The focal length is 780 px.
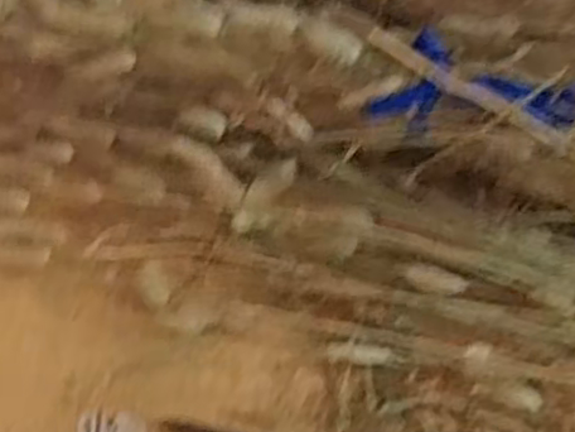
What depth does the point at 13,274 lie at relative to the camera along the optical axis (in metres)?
0.49

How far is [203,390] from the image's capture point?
462mm

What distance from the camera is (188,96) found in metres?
0.53

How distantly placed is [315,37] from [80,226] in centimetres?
20.3

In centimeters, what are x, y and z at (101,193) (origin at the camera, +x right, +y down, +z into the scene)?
(-12.6, -1.5, 51.7)

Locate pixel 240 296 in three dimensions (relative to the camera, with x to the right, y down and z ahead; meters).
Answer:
(-0.031, 0.051, 0.501)

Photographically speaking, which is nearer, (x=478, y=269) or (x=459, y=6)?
(x=478, y=269)

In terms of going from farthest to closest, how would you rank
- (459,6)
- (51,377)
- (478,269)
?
(459,6)
(478,269)
(51,377)

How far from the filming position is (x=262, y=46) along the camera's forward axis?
53.3 centimetres

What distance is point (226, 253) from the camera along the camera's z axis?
51.0 cm

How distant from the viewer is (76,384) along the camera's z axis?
45.4 centimetres

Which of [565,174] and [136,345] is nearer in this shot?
[136,345]

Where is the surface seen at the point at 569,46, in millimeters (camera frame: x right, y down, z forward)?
(186, -114, 548)

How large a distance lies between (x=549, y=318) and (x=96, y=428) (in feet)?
0.92

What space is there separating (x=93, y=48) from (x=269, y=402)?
0.26 m

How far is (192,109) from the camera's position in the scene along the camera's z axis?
534 millimetres

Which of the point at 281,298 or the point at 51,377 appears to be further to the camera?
the point at 281,298

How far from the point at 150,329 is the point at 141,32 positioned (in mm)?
199

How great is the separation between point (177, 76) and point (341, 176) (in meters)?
0.13

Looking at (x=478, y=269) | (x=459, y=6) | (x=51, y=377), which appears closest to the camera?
(x=51, y=377)

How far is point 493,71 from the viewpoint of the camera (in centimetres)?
52.5

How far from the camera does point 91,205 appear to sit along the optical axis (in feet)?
1.68

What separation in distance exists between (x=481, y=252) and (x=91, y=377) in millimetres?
251
